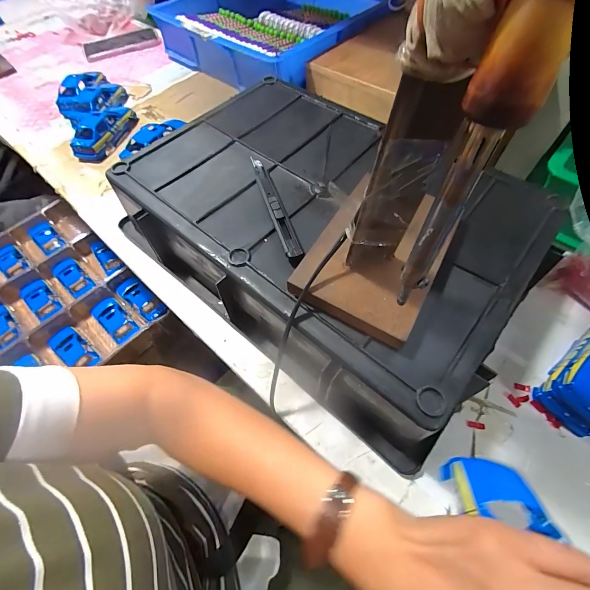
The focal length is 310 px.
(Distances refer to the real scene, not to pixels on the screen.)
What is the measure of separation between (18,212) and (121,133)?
45.8 centimetres

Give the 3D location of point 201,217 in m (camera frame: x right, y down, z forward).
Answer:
(-0.093, -0.077, 0.305)

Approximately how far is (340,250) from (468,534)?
19.7 cm

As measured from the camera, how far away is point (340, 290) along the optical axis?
24.0cm

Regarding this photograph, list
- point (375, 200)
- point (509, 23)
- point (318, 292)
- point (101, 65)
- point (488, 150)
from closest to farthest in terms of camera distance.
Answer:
point (509, 23) → point (488, 150) → point (375, 200) → point (318, 292) → point (101, 65)

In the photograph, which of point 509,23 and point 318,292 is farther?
point 318,292

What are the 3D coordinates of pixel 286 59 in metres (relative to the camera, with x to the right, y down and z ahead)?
(-0.014, -0.384, 0.497)

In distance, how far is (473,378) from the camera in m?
0.225

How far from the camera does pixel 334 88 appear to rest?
0.516 m

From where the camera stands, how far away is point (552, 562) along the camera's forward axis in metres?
0.144

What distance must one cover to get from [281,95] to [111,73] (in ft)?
1.625

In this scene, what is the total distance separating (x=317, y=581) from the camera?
39.4 centimetres

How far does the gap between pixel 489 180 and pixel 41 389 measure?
1.429 feet

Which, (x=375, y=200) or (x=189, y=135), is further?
(x=189, y=135)

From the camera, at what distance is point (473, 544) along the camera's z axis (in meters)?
0.159

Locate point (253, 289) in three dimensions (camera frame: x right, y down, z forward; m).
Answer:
(-0.035, -0.005, 0.263)

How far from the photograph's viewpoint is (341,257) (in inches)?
9.98

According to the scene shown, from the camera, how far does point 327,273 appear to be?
247 mm

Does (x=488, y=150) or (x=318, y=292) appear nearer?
(x=488, y=150)

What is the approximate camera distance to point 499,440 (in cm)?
27.7

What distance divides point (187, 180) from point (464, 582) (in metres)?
0.383

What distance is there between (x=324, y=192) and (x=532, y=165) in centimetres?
24.2

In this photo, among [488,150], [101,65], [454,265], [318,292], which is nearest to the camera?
[488,150]
